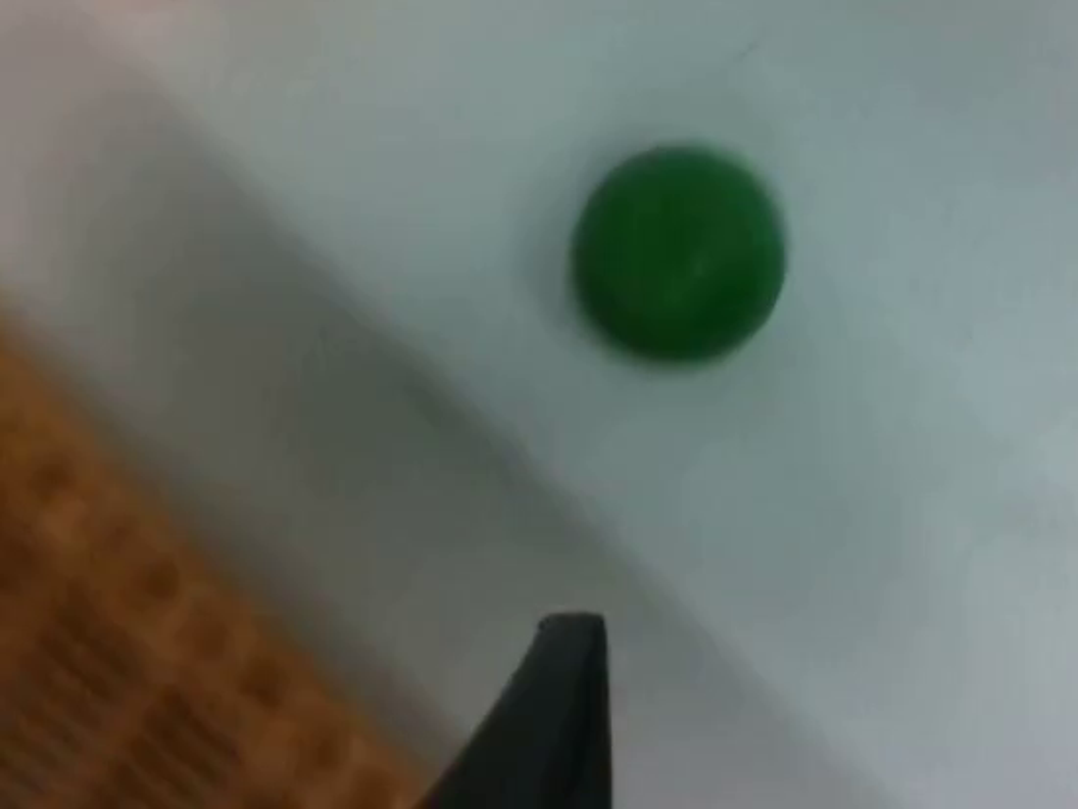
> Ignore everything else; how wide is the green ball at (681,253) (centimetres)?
4.4 cm
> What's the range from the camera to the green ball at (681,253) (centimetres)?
24.1 cm
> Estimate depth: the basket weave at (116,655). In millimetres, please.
249 mm
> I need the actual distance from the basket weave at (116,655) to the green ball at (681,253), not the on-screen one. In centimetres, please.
14.2 cm
